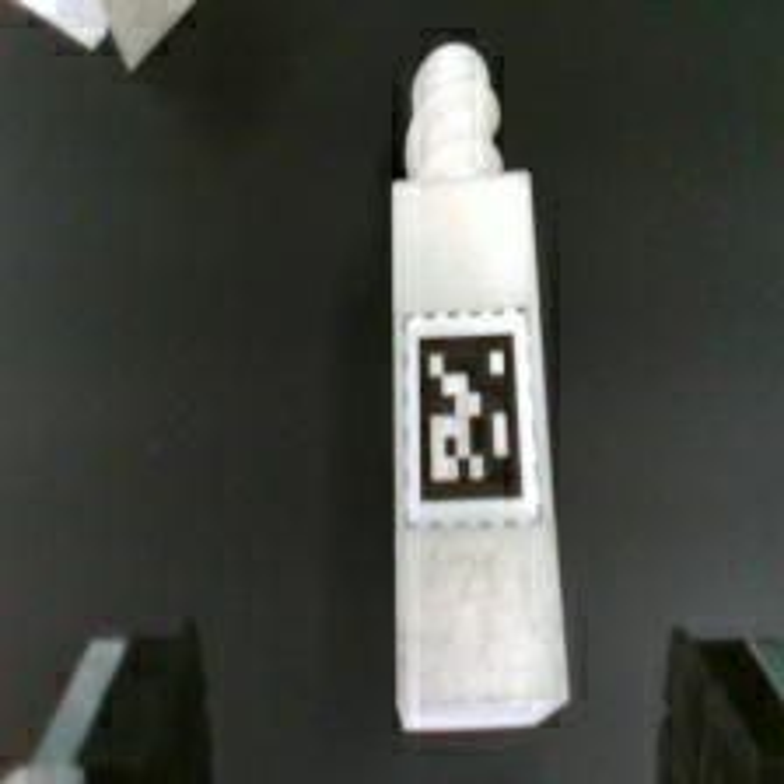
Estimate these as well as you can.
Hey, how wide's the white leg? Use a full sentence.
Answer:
The span of the white leg from edge to edge is 29 mm.
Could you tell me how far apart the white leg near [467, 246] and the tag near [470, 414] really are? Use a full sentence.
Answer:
The white leg and the tag sit about 22 mm from each other.
